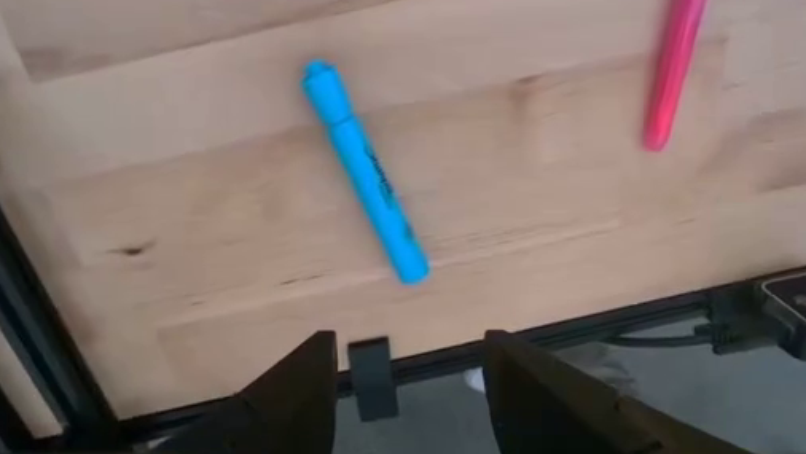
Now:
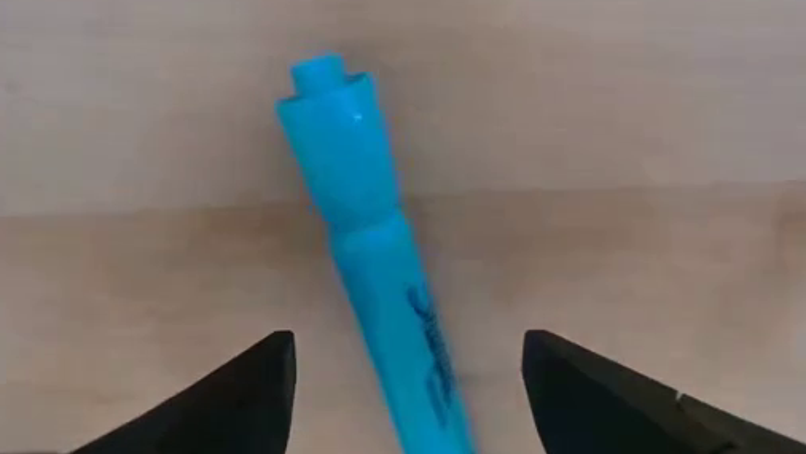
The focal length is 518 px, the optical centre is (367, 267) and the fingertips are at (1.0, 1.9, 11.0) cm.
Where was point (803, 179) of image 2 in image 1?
[513, 79]
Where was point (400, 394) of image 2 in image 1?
[366, 191]
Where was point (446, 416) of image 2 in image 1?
[391, 204]
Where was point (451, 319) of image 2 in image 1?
[385, 162]
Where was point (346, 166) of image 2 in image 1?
[328, 100]
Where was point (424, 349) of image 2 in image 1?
[375, 174]
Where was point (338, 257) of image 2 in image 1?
[332, 138]
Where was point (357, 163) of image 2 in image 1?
[332, 98]
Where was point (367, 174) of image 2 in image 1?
[337, 102]
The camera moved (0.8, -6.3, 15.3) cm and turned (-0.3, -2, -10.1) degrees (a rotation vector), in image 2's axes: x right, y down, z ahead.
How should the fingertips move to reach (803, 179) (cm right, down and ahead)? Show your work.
In image 1: (513, 79)
Lens distortion: small
Corrected for the turn = (513, 79) rotated by (0.3, 2, 10.1) degrees = (564, 104)
Shift in x = 564 - 803 = -239 px
Pixels from centre = 564 - 367 = 197 px
Depth = (focal length * move right - pixels from centre * move ahead) / shift = (518 * 0.8 - 197 * 15.3) / (-239) = (414.4 - 3014.1) / (-239) = -2599.7 / (-239) = 10.9 cm
Right of the camera = (x - centre x) * depth / focal length = (803 - 367) * 10.9 / 518 = 9.2 cm
Down from the camera = (y - centre y) * depth / focal length = (179 - 267) * 10.9 / 518 = -1.9 cm
Offset = (right, down, depth) - fingertips = (9.2, -1.9, 10.9) - (1.0, 1.9, 11.0) = (8.2, -3.8, -0.1) cm
Between the fingers? no
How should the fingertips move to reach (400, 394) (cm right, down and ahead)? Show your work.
In image 1: (366, 191)
Lens distortion: small
Corrected for the turn = (366, 191) rotated by (0.3, 2, 10.1) degrees = (398, 191)
Shift in y = 191 - 394 = -203 px
Pixels from centre = 191 - 267 = -76 px
Depth = (focal length * move down - pixels from centre * move ahead) / shift = (518 * (-6.3) - (-76) * 15.3) / (-203) = (-3263.4 - (-1162.8)) / (-203) = -2100.6 / (-203) = 10.3 cm
Right of the camera = (x - centre x) * depth / focal length = (400 - 367) * 10.3 / 518 = 0.7 cm
Down from the camera = (y - centre y) * depth / focal length = (394 - 267) * 10.3 / 518 = 2.5 cm
Offset = (right, down, depth) - fingertips = (0.7, 2.5, 10.3) - (1.0, 1.9, 11.0) = (-0.3, 0.6, -0.7) cm
Between the fingers? yes
